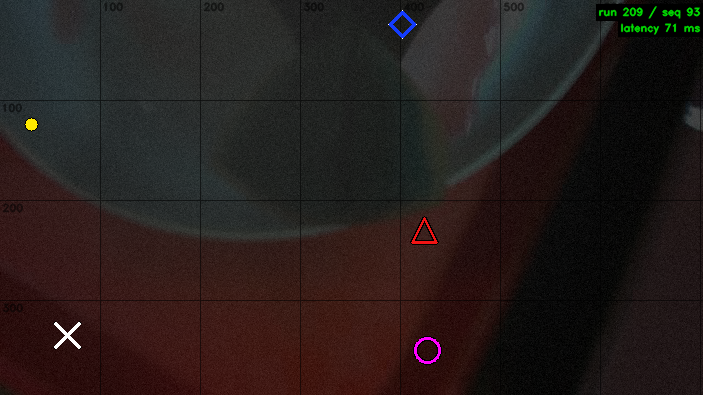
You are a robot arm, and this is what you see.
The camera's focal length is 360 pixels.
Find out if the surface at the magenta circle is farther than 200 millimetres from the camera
No.
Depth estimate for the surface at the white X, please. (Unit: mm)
About 102 millimetres.
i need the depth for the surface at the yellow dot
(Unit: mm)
About 89 millimetres.
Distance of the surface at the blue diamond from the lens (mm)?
About 63 millimetres.
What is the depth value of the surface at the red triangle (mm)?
About 104 millimetres.
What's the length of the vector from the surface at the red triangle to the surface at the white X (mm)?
About 107 millimetres.
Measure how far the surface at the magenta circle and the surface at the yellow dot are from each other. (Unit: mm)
About 119 millimetres.
